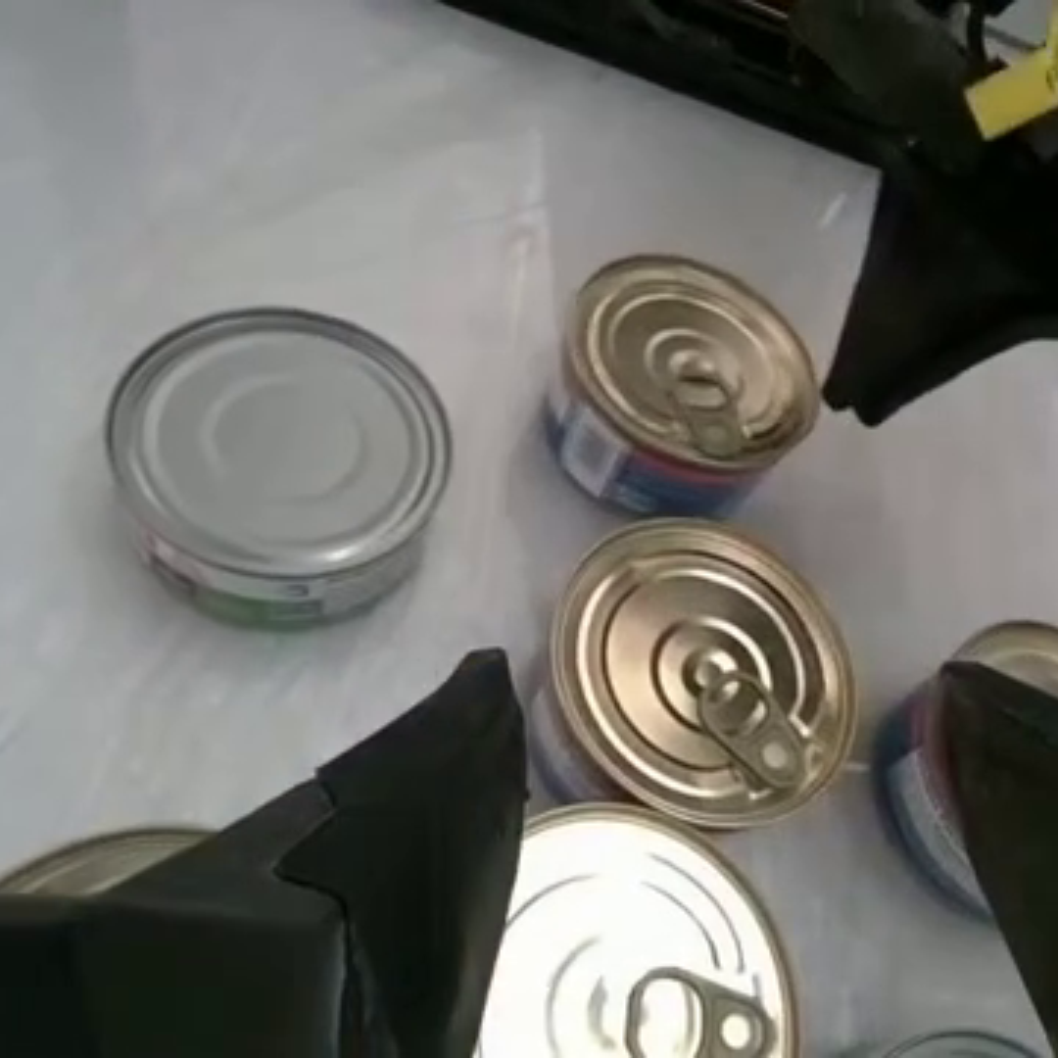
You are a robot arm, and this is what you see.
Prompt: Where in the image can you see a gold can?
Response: <700, 674>

